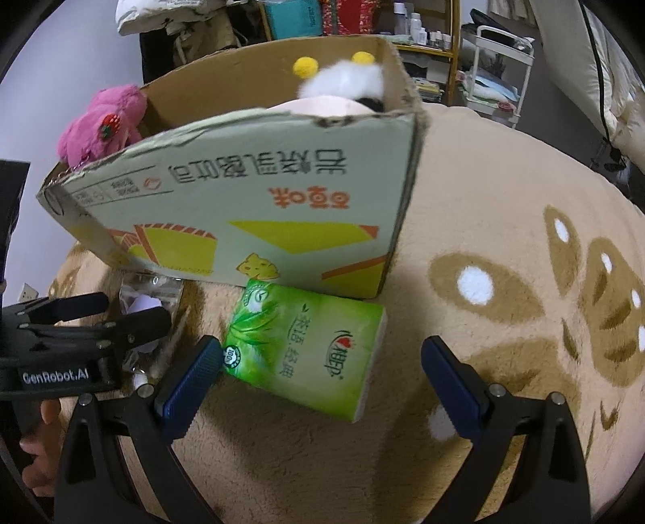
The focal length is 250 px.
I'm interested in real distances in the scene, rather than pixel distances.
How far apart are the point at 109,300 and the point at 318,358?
205 mm

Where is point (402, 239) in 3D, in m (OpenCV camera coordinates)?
(0.055, -0.019, 0.162)

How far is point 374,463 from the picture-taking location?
0.097 m

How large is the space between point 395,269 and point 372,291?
3.0 centimetres

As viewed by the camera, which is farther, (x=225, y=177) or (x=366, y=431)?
(x=366, y=431)

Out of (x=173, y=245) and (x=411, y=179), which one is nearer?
(x=411, y=179)

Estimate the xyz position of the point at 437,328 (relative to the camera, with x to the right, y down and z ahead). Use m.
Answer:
(0.067, 0.035, 0.129)

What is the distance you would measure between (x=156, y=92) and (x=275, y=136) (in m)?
0.216

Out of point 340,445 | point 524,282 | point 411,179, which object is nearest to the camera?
point 411,179

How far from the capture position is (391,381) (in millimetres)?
119

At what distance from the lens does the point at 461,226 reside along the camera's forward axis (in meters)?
0.162

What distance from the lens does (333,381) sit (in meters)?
0.092

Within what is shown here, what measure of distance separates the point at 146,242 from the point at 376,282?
127 mm

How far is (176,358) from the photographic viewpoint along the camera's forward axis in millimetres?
139

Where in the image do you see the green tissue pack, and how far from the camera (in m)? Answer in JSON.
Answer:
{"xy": [306, 346], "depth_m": 0.102}

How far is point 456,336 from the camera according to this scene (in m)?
0.125

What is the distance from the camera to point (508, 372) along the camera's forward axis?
0.351 ft

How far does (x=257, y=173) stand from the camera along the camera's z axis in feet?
0.218
